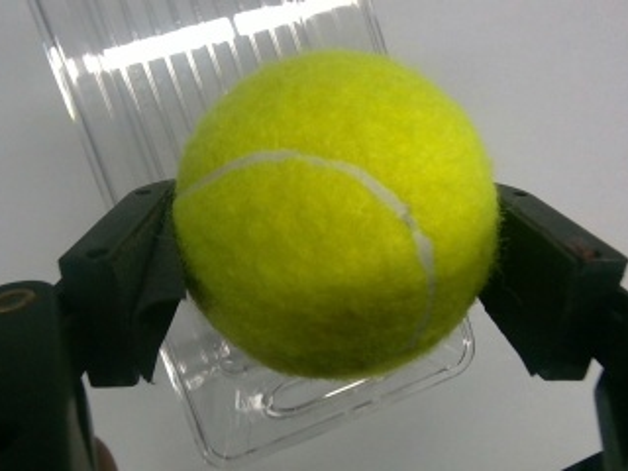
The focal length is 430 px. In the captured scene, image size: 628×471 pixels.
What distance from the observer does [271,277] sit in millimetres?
63

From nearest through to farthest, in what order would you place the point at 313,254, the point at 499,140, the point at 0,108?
the point at 313,254 → the point at 0,108 → the point at 499,140

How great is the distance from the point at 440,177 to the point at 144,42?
0.600 feet

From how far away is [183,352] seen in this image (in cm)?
20.5

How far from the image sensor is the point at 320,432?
0.723ft

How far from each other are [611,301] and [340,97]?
50 millimetres

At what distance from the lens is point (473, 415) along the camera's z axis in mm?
236

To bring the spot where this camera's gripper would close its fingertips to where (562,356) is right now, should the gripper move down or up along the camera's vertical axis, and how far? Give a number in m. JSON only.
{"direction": "down", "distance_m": 0.023}

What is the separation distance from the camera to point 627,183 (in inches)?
9.66

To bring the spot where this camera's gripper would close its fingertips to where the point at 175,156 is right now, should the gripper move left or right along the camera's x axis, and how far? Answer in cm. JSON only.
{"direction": "left", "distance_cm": 6.8}

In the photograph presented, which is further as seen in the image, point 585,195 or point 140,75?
point 585,195

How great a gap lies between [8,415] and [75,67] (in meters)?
0.188

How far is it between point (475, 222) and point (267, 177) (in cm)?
3.3

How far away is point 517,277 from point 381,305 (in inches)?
1.13

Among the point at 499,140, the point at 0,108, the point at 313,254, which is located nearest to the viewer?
the point at 313,254

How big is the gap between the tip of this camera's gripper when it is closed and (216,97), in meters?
0.122

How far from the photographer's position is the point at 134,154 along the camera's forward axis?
0.196 m

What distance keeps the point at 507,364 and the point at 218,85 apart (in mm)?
213

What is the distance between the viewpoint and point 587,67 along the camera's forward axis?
0.774 ft

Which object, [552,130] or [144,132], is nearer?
[144,132]

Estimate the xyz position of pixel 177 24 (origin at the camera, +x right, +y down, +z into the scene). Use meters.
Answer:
(-0.063, -0.098, 0.196)

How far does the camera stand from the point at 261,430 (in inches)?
8.45

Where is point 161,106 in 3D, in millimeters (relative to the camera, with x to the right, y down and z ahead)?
(-71, -60, 197)

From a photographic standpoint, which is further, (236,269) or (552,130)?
(552,130)

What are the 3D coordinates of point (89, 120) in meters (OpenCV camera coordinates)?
(-0.103, -0.052, 0.192)

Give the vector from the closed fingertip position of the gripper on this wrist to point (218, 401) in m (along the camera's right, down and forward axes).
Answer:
(-0.050, 0.087, 0.102)

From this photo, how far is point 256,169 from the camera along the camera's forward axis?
6.2cm
